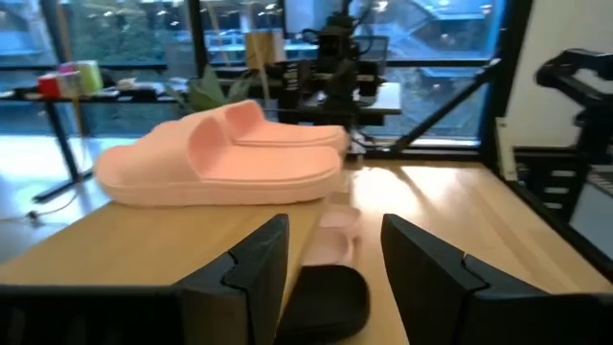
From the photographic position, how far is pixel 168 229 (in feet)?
0.809

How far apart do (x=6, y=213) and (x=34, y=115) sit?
5.347 feet

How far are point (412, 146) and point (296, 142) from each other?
522mm

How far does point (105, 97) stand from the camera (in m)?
1.876

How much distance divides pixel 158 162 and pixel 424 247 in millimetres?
244

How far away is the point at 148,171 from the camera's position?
0.265 meters

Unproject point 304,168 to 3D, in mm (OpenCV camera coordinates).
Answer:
(-5, -7, 282)

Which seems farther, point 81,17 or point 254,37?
point 81,17

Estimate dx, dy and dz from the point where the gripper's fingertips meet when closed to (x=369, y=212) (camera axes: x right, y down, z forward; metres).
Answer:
(0.094, 0.045, 0.432)

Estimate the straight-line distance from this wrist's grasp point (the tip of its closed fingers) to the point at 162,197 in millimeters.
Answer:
215

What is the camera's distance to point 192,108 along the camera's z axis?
2.120 ft

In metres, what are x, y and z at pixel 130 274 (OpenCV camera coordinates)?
(-0.116, 0.064, 0.199)

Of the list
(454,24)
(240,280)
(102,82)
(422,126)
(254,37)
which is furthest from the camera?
(454,24)

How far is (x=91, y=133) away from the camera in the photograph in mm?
3199

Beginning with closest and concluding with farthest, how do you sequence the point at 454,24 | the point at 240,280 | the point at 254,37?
the point at 240,280
the point at 254,37
the point at 454,24

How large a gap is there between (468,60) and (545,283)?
3157mm

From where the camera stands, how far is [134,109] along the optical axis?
3.098 metres

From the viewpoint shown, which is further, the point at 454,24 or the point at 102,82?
the point at 454,24

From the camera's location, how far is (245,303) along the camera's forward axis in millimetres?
58

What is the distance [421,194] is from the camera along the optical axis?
604 millimetres

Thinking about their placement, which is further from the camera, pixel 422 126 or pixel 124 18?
pixel 124 18

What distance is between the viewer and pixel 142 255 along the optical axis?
21.6 cm

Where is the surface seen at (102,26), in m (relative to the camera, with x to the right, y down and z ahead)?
(-2.013, -1.448, 2.974)

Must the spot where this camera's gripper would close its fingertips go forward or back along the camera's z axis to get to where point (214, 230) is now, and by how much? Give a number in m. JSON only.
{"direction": "forward", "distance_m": 0.136}

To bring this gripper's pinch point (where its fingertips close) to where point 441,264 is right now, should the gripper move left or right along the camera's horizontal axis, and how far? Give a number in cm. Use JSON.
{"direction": "right", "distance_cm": 2.0}

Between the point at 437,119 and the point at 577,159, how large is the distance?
0.333 m

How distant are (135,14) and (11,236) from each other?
2182 mm
